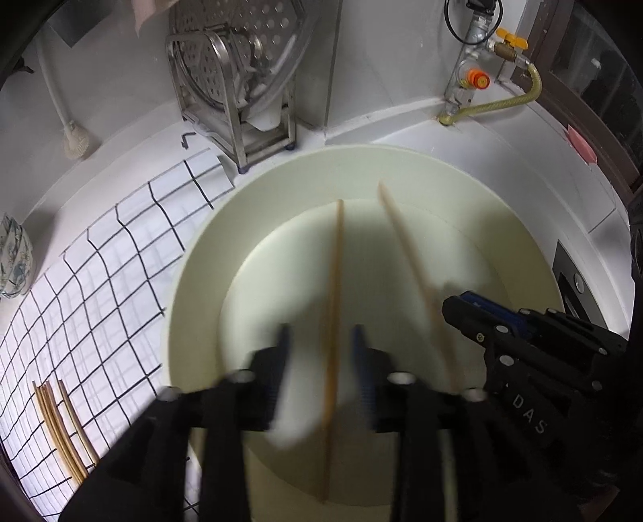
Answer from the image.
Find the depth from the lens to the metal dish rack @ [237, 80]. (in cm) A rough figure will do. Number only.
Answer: 16
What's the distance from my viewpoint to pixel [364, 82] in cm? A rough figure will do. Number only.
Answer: 22
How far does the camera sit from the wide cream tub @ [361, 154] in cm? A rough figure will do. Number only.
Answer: 18
